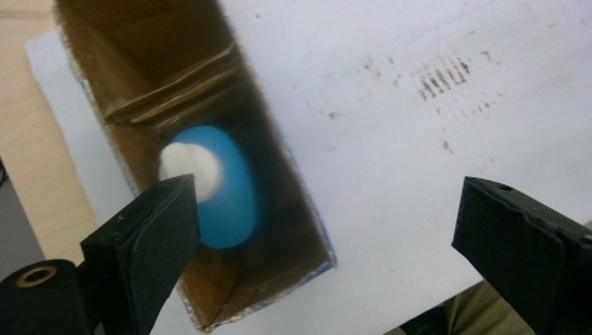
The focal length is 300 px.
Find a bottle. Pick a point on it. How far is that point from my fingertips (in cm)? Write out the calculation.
Where the fingertips would meet: pixel (322, 187), depth ≈ 11.4 cm
Bottle: pixel (225, 189), depth ≈ 18.1 cm
Forward = object depth − fingertip depth = 18.1 − 11.4 = 6.7 cm
Right of the fingertips ≈ -5.2 cm
Down from the fingertips ≈ 0.5 cm
Total distance = √(forward² + right² + down²) = √(6.7² + (-5.2)² + 0.5²) = 8.5 cm
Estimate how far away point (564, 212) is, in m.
0.368
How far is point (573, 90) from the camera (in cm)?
38.0
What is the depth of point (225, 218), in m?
0.186
